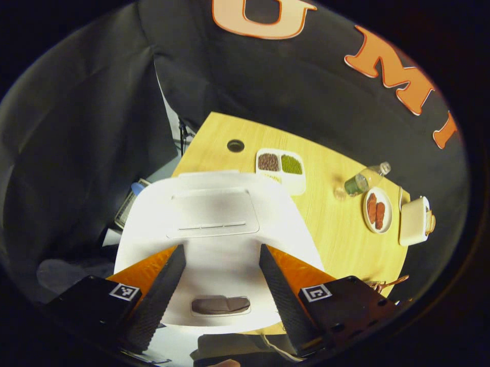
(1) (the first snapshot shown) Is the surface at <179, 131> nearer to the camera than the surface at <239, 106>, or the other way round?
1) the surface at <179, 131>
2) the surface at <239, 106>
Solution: 2
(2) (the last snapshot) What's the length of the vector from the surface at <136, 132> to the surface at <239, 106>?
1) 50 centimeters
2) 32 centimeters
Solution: 1
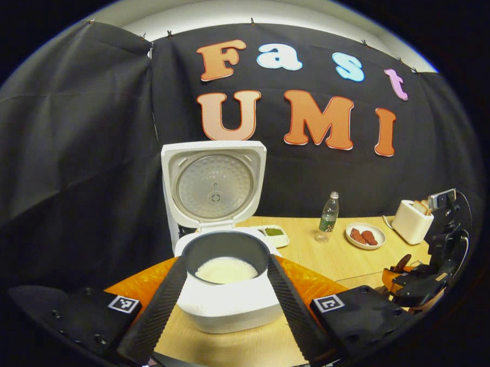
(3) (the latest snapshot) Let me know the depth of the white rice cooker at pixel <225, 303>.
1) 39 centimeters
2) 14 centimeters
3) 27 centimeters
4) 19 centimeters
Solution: 4
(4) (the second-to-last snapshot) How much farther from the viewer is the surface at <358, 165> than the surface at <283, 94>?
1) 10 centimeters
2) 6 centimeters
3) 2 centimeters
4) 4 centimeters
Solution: 1
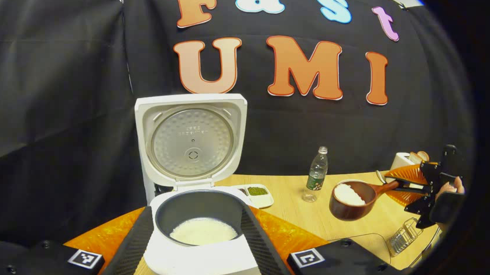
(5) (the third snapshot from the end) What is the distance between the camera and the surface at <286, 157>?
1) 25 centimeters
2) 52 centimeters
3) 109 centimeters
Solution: 2
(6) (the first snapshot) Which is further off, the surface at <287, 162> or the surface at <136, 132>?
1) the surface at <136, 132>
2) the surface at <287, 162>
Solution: 1
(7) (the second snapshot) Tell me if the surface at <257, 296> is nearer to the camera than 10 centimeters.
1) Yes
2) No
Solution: 2
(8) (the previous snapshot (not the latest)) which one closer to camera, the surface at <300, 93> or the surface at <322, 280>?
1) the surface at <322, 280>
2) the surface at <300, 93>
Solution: 1
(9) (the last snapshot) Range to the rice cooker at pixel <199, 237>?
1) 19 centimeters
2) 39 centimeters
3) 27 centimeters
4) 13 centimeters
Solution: 2
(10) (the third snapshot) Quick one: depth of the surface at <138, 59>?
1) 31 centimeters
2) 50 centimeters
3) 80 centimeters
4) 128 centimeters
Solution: 3
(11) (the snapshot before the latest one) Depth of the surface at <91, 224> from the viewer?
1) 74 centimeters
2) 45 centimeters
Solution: 2
